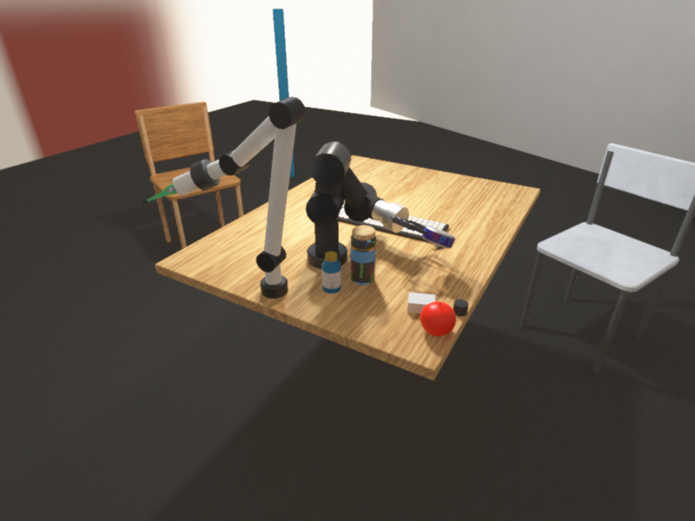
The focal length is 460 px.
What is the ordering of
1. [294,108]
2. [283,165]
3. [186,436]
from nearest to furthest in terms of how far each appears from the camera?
[294,108] → [283,165] → [186,436]

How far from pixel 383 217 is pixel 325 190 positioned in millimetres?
200

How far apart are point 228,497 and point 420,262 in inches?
39.69

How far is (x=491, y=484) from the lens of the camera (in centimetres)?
155.4

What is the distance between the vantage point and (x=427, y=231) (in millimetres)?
1203

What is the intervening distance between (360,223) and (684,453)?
1439 millimetres

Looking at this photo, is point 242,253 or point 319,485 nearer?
point 242,253

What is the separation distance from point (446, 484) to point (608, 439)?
26.07 inches

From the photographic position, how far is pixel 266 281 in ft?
3.816

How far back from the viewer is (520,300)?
246.9 cm

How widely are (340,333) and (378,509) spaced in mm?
780

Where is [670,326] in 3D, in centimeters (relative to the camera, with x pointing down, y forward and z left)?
(33.0, 227.0, -160.3)

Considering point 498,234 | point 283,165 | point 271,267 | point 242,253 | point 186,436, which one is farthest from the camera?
point 186,436

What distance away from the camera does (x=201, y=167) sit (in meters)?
1.136

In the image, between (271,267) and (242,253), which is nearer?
(271,267)

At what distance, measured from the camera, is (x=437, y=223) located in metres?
1.496

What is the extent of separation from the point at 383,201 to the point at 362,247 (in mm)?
231

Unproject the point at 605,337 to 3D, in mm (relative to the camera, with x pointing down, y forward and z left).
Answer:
(321, 1909, -1079)

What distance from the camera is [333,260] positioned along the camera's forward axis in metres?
1.145

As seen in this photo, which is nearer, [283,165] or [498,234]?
[283,165]

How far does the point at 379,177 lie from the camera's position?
1909 mm

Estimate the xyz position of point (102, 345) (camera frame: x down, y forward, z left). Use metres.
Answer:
(0.401, 2.165, 1.162)

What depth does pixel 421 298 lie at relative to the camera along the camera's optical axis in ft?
3.662
